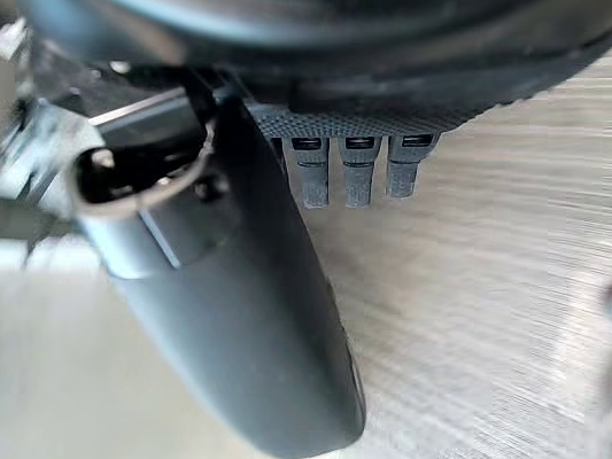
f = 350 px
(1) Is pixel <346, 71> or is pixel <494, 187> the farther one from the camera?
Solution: Pixel <494, 187>.
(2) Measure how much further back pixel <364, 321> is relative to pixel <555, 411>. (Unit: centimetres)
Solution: 22.5 cm.
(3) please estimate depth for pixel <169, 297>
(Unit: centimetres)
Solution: 5.6 cm.
